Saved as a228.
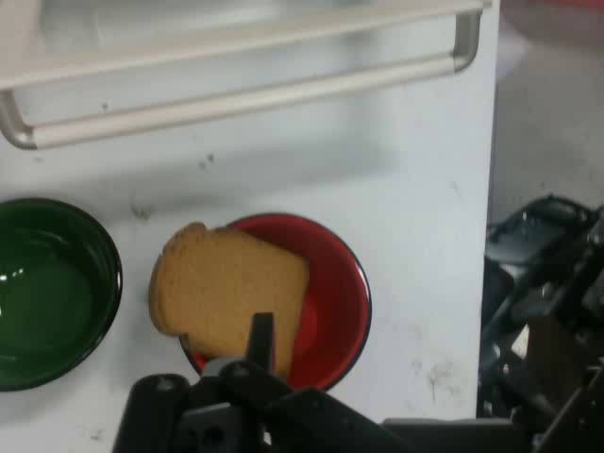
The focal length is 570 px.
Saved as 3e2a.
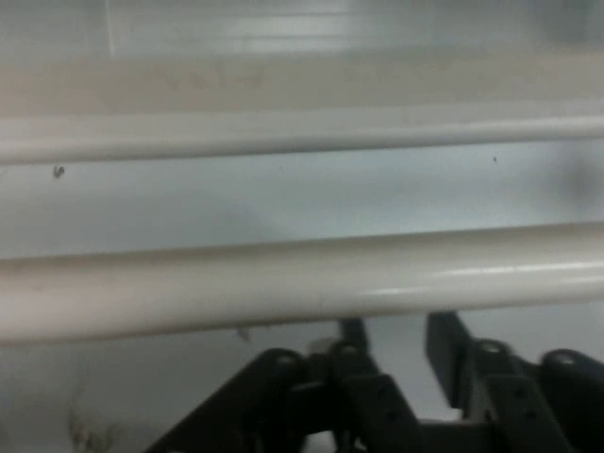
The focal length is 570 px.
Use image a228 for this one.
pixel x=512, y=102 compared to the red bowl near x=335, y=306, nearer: red bowl near x=335, y=306
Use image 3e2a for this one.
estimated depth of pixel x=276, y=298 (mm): 151
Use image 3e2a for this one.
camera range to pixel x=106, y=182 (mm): 286
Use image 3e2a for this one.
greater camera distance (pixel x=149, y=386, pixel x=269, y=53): pixel x=269, y=53
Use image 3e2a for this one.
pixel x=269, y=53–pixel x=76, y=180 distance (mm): 126
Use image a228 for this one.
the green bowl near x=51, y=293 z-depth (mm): 514
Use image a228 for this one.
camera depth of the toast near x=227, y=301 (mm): 465
